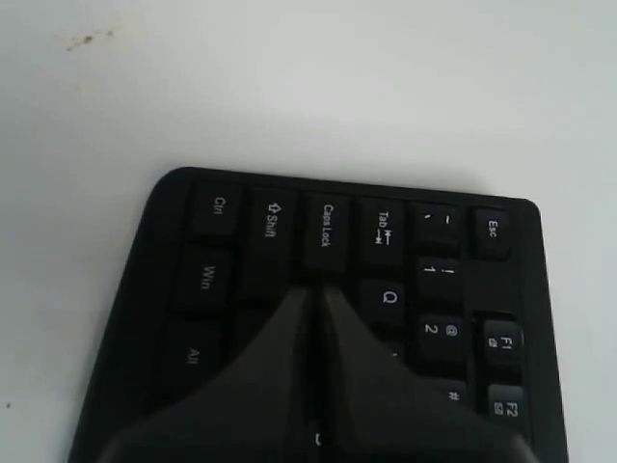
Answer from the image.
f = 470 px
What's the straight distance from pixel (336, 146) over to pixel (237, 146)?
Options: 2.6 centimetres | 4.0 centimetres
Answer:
4.0 centimetres
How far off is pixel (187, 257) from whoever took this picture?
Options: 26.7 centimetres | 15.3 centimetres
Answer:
15.3 centimetres
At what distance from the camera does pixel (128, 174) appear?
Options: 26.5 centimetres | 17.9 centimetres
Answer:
17.9 centimetres
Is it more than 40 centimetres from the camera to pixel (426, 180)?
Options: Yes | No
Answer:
No
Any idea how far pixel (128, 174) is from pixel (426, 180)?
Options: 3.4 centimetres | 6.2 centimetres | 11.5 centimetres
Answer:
11.5 centimetres
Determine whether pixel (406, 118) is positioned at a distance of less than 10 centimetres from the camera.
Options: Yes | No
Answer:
No
